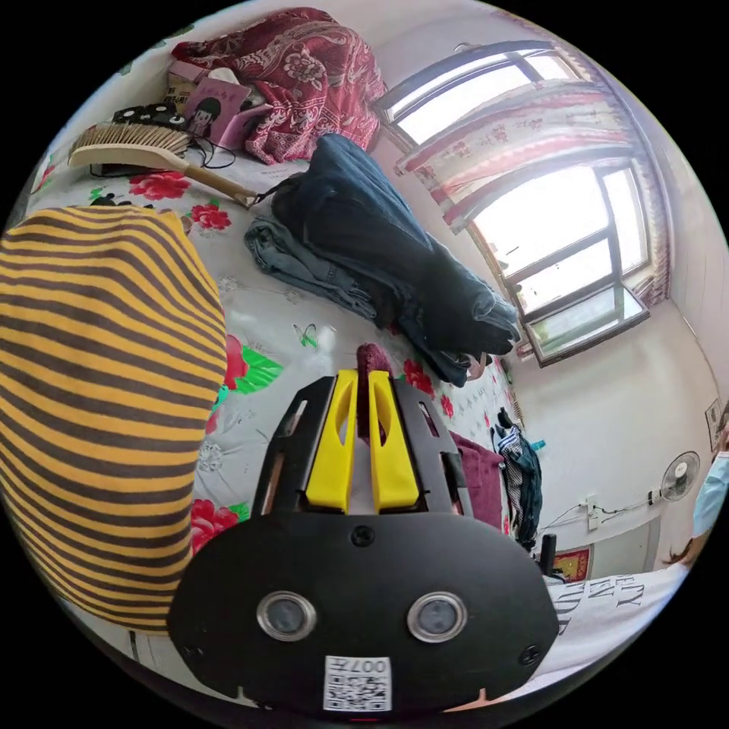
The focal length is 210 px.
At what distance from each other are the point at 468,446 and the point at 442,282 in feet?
1.768

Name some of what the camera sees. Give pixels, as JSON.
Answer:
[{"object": "burgundy sweater", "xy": [372, 357]}, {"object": "yellow-and-brown striped garment", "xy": [99, 394]}, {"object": "brush", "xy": [137, 144]}, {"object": "red patterned blanket", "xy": [304, 68]}]

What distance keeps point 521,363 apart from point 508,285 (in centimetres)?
97.8

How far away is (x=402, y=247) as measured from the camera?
1.268 feet

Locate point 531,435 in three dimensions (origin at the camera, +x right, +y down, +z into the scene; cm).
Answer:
(173.0, 70.2, 182.5)

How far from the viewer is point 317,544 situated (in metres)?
0.044

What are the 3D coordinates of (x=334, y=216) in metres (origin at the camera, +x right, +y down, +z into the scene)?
(-0.056, -0.249, 0.292)

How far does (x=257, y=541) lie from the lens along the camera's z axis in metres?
0.041

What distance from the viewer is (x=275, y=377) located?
0.283 meters

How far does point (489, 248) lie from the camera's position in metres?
1.614

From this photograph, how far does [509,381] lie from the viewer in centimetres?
226.8

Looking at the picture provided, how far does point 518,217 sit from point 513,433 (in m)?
1.894

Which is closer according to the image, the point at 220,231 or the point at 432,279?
the point at 220,231

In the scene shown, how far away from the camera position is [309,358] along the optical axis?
0.342 m

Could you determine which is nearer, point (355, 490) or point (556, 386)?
point (355, 490)

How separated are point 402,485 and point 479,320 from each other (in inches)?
19.23

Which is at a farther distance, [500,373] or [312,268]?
[500,373]

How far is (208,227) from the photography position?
25.8 cm
